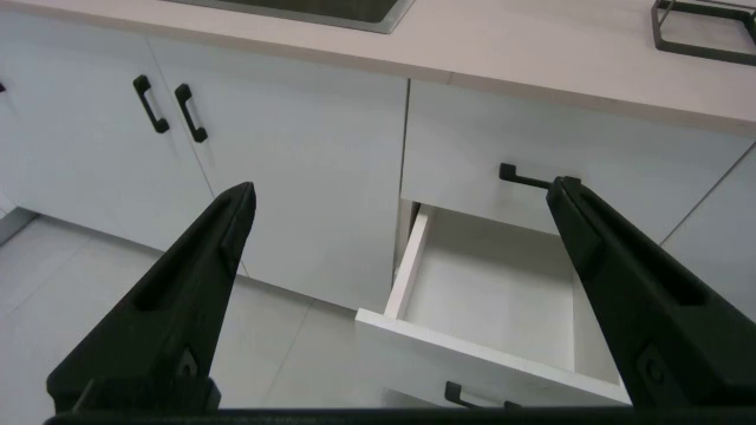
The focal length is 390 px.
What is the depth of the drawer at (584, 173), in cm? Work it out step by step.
True size ~ 37.7 cm
Edge pixels: (407, 142), (704, 195)
Apparent size = sqrt((704 - 407)**2 + (195 - 142)**2) = 302 px
Depth = focal length * true size / apparent size = 390 * 37.7 / 302 = 48.7 cm
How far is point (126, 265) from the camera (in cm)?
113.2
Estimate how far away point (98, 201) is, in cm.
95.9
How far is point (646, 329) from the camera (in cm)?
8.4
